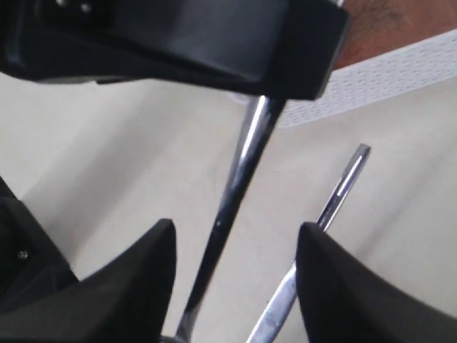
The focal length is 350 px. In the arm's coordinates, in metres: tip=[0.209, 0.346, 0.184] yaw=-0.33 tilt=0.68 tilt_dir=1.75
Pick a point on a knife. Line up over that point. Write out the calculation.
Knife: at (335, 201)
Where the gripper would land: (308, 247)
Gap right in the image ≈ 0.024 m
Gap up in the image ≈ 0.038 m
Image right, in the arm's axes = (cos(yaw), sin(yaw)) = (cos(-0.33), sin(-0.33)) = (0.946, -0.324)
Image up, in the arm's axes = (-sin(yaw), cos(yaw)) = (0.324, 0.946)
Move = gap right × image right + gap up × image up = 0.024 × (0.946, -0.324) + 0.038 × (0.324, 0.946) = (0.035, 0.028) m
Target = tip + move = (0.209, 0.346) + (0.035, 0.028) = (0.244, 0.374) m
Distance to move = √(0.035² + 0.028²) = 0.045 m
Lined up before moving (within 0.02 m)? 0.045 ≥ 0.02, so no
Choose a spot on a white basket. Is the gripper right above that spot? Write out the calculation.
White basket: at (371, 79)
Where the gripper would land: (308, 247)
Gap right in the image ≈ 0.057 m
Gap up in the image ≈ 0.122 m
Image right, in the arm's axes = (cos(yaw), sin(yaw)) = (cos(-0.33), sin(-0.33)) = (0.946, -0.324)
Image up, in the arm's axes = (-sin(yaw), cos(yaw)) = (0.324, 0.946)
Move = gap right × image right + gap up × image up = 0.057 × (0.946, -0.324) + 0.122 × (0.324, 0.946) = (0.093, 0.097) m
Target = tip + move = (0.209, 0.346) + (0.093, 0.097) = (0.302, 0.443) m
Distance to move = √(0.093² + 0.097²) = 0.134 m
Lined up (within 0.02 m)? 0.134 ≥ 0.02, so no
